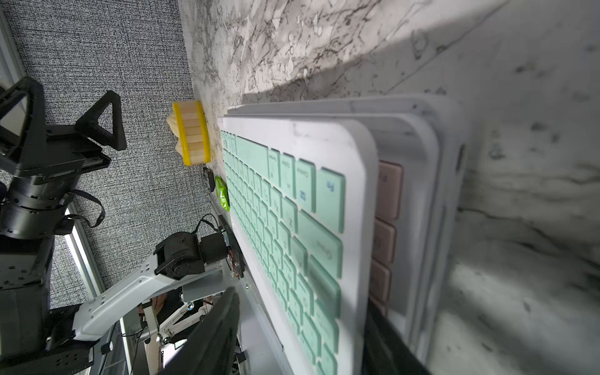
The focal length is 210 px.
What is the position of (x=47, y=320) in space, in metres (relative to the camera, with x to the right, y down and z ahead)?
(-0.473, 0.248, 0.403)

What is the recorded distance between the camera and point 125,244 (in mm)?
714

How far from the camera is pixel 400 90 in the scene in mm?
90

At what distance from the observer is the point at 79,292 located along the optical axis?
26.32 inches

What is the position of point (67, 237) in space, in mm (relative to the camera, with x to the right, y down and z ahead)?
(-663, 150, 615)

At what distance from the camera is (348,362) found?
0.075 meters

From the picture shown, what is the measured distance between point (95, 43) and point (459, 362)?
90.6cm

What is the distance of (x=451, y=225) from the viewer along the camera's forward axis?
7.9 cm

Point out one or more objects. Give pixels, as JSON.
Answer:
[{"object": "pink keypad", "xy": [387, 191]}]

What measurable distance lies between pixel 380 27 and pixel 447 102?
0.046m

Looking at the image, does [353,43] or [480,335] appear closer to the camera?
[480,335]

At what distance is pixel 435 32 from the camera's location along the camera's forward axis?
0.246 feet

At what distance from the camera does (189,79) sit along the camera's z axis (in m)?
0.689

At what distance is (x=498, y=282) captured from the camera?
0.238 ft

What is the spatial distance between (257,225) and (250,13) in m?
0.192

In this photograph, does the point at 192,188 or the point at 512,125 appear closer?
the point at 512,125

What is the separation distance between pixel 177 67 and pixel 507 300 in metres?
0.832

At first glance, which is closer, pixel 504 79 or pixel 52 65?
pixel 504 79
